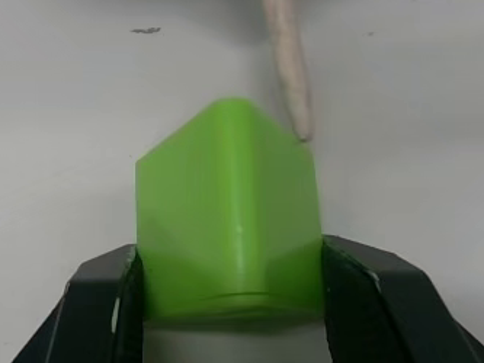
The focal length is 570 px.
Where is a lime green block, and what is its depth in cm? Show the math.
Pixel: (228, 227)
Endpoints: (224, 99), (231, 315)
Apparent size = √((231 − 224)² + (315 − 99)²) = 216 px
Real size ≈ 3.3 cm
Depth = focal length × real size / apparent size = 570 × 3.3 / 216 = 8.7 cm
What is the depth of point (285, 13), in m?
0.10
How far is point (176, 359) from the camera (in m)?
0.10
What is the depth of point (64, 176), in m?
0.12
